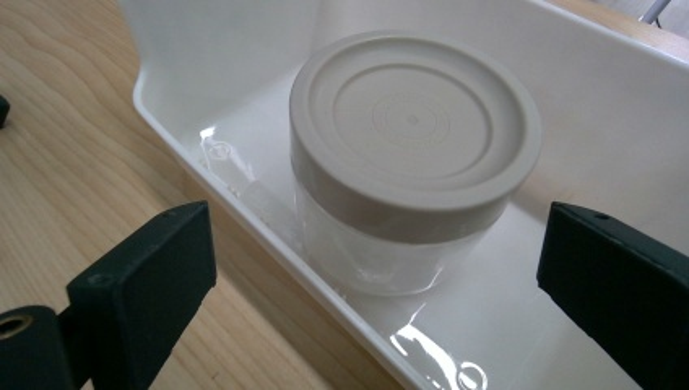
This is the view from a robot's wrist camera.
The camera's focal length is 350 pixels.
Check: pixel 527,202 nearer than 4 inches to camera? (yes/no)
No
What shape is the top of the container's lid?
Round, like a disc
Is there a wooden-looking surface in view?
Yes, a light surface with wood grain can be seen.
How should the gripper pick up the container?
Close the jaws gently on opposite sides of it, keep it upright and lift it straight up.
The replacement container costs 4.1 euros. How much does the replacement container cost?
4.1 euros
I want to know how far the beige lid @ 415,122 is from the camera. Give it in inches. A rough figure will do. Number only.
5
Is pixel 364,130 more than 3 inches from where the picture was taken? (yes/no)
Yes
